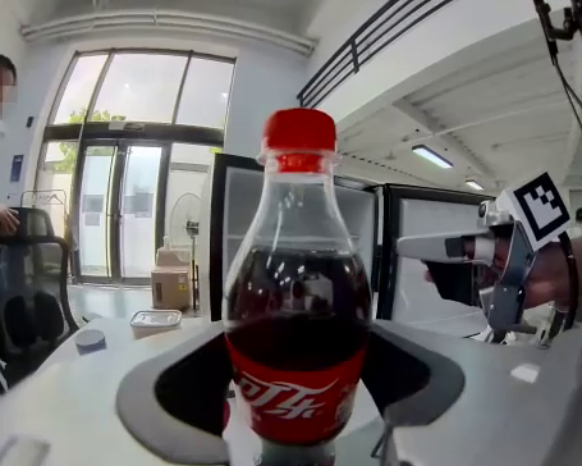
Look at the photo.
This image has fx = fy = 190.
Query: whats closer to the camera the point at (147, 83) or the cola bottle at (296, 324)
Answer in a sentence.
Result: The nearer one is the cola bottle at (296, 324).
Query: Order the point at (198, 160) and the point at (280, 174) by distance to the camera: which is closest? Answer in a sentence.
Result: The point at (280, 174) is nearer.
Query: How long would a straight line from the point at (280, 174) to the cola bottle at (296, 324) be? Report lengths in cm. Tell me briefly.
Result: ~6 centimetres
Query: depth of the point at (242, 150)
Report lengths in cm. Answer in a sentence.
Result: I'd estimate 297 centimetres.
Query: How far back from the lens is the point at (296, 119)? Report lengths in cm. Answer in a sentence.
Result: The camera is 7 centimetres from the point at (296, 119).
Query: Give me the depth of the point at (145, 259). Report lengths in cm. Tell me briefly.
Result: Looks like 296 centimetres.
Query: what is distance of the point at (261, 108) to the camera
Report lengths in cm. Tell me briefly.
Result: Estimated at 302 centimetres.
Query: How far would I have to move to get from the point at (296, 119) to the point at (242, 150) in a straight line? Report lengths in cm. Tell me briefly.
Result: About 328 centimetres apart.
